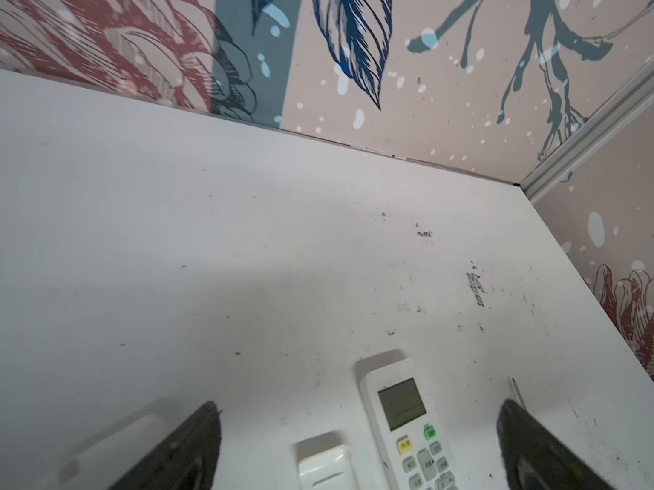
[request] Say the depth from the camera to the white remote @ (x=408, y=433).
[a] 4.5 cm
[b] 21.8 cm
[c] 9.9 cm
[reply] b
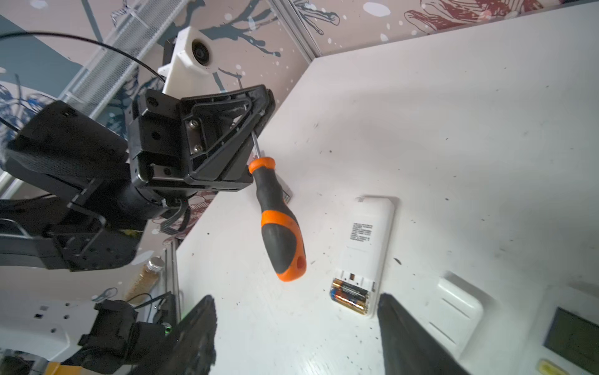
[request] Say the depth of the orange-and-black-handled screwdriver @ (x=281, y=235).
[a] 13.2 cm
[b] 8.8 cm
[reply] a
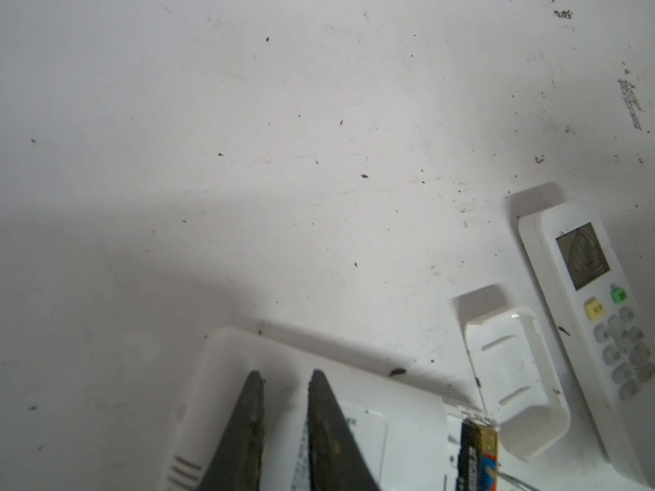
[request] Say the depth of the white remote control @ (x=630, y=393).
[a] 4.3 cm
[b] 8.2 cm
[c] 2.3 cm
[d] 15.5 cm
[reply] d
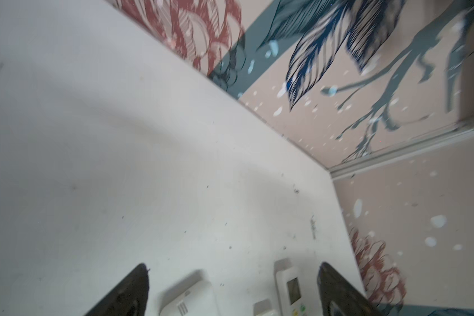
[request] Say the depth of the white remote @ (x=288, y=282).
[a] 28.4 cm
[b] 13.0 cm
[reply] a
